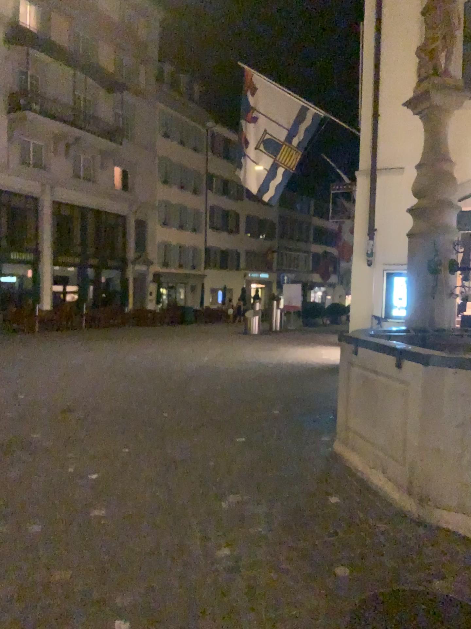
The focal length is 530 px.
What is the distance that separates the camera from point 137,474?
14.1ft

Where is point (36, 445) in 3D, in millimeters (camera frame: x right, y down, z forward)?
(-1796, 1244, 4789)

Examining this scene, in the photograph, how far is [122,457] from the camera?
4.62 metres

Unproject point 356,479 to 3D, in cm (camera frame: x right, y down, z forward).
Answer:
(96, 136, 418)

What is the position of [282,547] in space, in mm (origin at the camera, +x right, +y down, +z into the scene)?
(288, 1451, 3188)

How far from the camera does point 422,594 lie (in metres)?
2.70

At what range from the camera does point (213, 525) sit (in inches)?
137

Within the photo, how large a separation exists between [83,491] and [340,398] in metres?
2.34

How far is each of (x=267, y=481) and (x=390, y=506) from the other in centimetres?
95

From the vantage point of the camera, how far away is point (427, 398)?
3.50 m

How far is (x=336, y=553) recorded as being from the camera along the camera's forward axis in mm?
3121

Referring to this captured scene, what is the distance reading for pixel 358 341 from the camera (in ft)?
14.9

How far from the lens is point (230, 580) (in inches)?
114

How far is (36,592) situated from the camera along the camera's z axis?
8.84 ft

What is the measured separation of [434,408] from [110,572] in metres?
2.21
